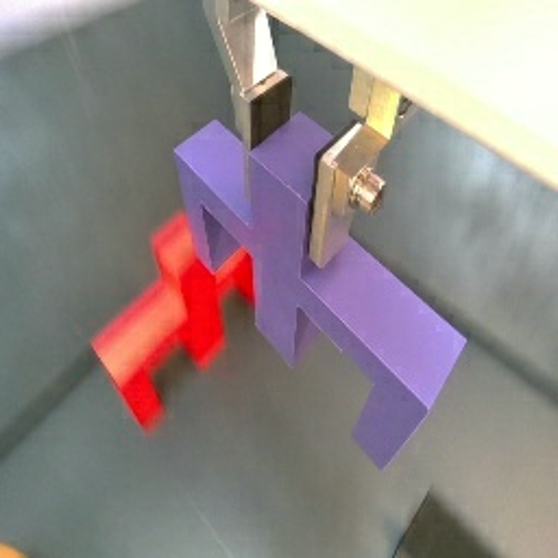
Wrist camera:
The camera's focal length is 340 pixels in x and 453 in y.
Prompt: In this image, is the spot at pixel x=90, y=49 over 20 cm away from the camera?
Response: yep

Prompt: Estimate the true distance between the red block located at x=168, y=323 and the worktop located at x=90, y=491. Roughly is fine.
Response: 12 cm

Prompt: Estimate the depth separation of the spot at pixel x=312, y=62 relative to the red block located at x=168, y=323. Roughly is fine.
Response: 10 cm

Prompt: What's the spatial distance between the spot at pixel x=338, y=469 and the spot at pixel x=312, y=62? Roughly is fine.
Response: 30 cm

Prompt: Measure how far the spot at pixel x=110, y=360 and the spot at pixel x=90, y=49 are from each other. Roughly is fine.
Response: 22 cm

Prompt: So which is further, the spot at pixel x=110, y=360 or the spot at pixel x=508, y=25?
Response: the spot at pixel x=110, y=360

Prompt: So how far away from us is the worktop located at x=90, y=491 in this picture? Roughly is fine.
Response: 27 cm

Prompt: How much is the distance from the spot at pixel x=46, y=384 to the spot at pixel x=40, y=101? Roughly is fine.
Response: 18 cm

